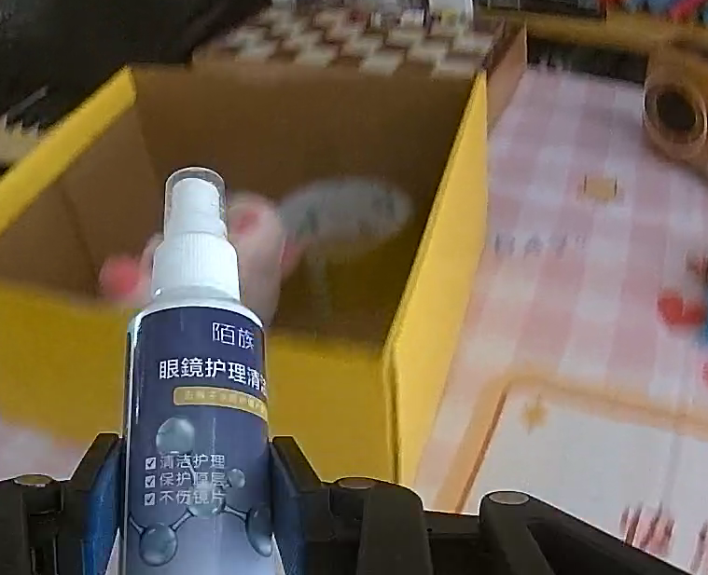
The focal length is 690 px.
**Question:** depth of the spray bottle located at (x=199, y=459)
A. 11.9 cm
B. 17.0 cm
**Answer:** A

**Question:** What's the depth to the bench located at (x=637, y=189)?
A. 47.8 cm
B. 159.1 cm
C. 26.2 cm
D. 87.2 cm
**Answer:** A

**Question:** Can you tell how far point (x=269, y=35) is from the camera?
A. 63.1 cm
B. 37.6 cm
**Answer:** A

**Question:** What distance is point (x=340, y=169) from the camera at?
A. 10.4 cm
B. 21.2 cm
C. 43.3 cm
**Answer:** C

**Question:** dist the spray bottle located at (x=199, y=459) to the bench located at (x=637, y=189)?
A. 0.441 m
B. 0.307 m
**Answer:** A

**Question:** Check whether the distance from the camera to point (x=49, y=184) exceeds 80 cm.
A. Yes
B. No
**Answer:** B

